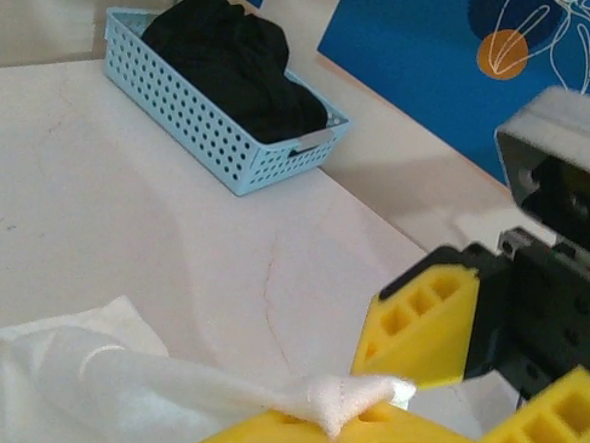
(1) i need the depth for the point at x=450, y=197
Use millimetres. A rough figure will do.
Solution: ~674 mm
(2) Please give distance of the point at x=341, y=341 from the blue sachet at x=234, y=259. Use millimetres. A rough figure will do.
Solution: I can't tell, because I don't see any blue sachet.
(3) Distance of the point at x=362, y=137 from the lens? Use millimetres. A rough figure will do.
Solution: ~711 mm
(4) Locate a blue basket with one point.
Solution: x=208, y=131
